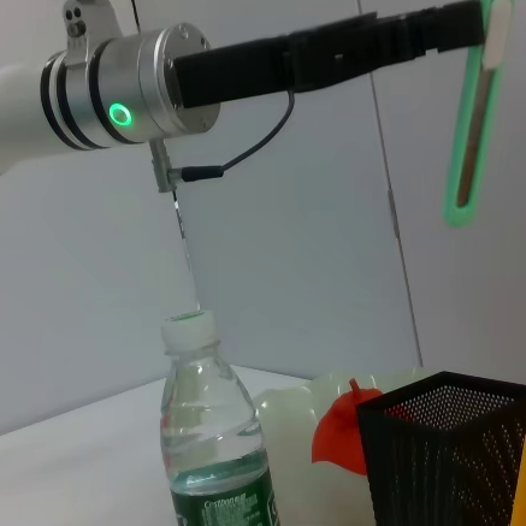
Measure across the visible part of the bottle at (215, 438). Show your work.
Real size ~ 5.7 cm
Opposite edges: (162, 448), (261, 430)
Size in the image = sqrt((261 - 162)**2 + (448 - 430)**2) = 101 px
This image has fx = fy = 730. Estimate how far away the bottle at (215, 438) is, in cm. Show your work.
Depth = focal length * real size / size in the image = 730 * 5.7 / 101 = 41.2 cm
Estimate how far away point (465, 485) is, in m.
0.360
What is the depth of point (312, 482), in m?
0.540
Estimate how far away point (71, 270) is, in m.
0.956
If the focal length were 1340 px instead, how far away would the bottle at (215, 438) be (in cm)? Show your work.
Depth = focal length * real size / size in the image = 1340 * 5.7 / 101 = 75.6 cm
